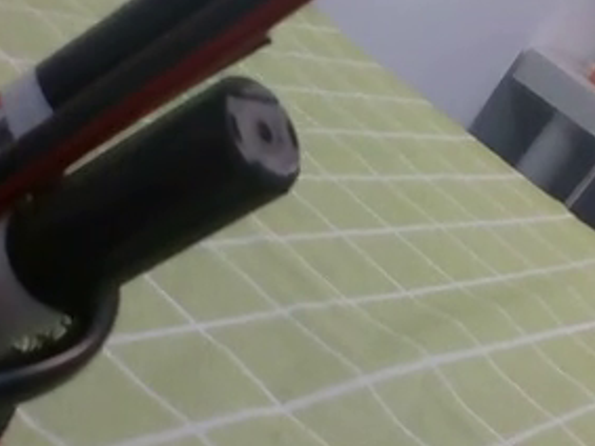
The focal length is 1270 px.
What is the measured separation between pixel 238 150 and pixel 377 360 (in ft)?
1.02

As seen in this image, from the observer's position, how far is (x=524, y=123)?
1.33m

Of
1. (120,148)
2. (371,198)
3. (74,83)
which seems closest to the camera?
(120,148)

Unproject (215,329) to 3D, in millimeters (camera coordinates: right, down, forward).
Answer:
(-26, 34, 402)

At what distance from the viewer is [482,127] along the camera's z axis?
127.7 cm

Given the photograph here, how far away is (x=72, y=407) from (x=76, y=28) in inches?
11.40

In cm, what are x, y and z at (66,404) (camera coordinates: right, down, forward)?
(-6.0, 4.7, 32.3)

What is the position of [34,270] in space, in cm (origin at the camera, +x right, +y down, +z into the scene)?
(-3.3, 0.6, 15.8)

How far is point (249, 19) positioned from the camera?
0.16 metres

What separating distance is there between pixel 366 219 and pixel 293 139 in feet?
1.35

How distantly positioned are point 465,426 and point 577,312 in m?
0.18

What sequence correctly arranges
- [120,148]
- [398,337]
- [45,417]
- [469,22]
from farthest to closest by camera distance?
[469,22], [398,337], [45,417], [120,148]

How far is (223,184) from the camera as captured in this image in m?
0.14

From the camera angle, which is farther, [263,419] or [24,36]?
[24,36]

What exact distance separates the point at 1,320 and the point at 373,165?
0.47 metres

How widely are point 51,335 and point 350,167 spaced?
453 mm

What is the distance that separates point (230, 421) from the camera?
0.36 meters

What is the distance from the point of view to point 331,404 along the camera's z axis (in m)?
0.40

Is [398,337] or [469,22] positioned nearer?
[398,337]

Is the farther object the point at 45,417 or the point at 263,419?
the point at 263,419

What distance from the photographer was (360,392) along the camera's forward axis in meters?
0.42

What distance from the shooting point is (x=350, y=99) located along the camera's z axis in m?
0.71

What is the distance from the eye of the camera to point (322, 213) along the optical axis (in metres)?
0.54
